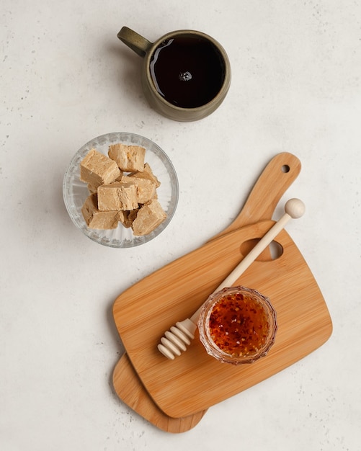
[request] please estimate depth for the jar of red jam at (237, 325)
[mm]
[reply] 639 mm
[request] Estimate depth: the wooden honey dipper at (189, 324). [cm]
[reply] 64.2 cm
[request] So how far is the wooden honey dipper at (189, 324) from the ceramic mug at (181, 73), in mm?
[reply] 204 mm
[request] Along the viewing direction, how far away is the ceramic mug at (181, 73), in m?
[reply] 0.632 m
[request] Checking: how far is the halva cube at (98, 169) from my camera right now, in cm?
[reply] 59.6 cm
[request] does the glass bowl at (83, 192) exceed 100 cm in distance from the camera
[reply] Nope
